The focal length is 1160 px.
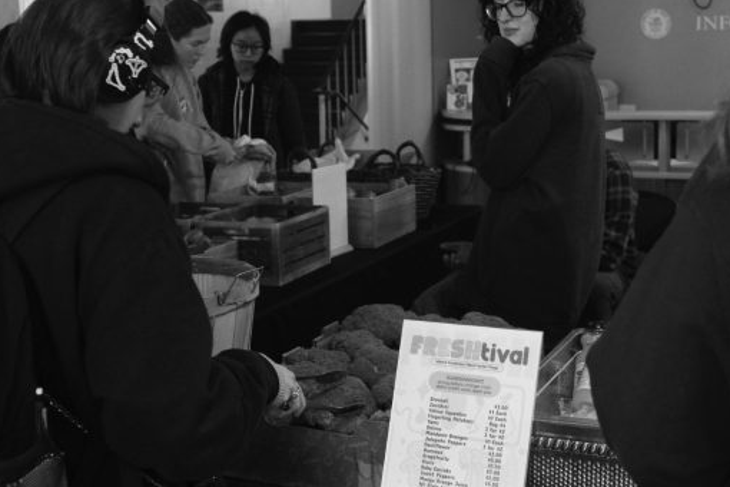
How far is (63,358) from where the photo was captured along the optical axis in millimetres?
1382

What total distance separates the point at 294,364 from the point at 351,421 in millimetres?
317

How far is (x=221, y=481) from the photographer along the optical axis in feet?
5.13

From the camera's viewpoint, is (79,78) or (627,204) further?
(627,204)

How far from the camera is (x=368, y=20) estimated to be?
6499 mm

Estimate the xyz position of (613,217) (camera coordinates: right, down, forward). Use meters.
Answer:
(0.81, -0.09, 3.75)

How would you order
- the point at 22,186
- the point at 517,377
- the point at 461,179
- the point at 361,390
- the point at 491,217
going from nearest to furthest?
the point at 22,186, the point at 517,377, the point at 361,390, the point at 491,217, the point at 461,179

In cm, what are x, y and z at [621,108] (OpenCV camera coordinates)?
(160, -84, 718)

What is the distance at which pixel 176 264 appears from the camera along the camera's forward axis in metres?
1.38

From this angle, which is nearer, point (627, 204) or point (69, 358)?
point (69, 358)

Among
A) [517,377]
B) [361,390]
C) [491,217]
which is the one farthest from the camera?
[491,217]

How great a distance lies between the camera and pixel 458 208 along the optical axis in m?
4.84

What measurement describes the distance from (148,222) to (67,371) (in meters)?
0.21

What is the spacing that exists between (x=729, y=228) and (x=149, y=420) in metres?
0.69

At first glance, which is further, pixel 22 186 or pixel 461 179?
pixel 461 179

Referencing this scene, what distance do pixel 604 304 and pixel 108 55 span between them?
8.18 ft

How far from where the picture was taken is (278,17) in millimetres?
13519

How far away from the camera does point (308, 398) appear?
6.61 feet

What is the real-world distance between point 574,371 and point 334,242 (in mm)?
1745

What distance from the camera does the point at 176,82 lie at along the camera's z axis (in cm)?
428

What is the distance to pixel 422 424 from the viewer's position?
67.4 inches

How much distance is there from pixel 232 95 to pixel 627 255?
2.22 m

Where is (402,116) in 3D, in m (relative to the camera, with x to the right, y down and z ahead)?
(0.22, -0.74, 6.71)
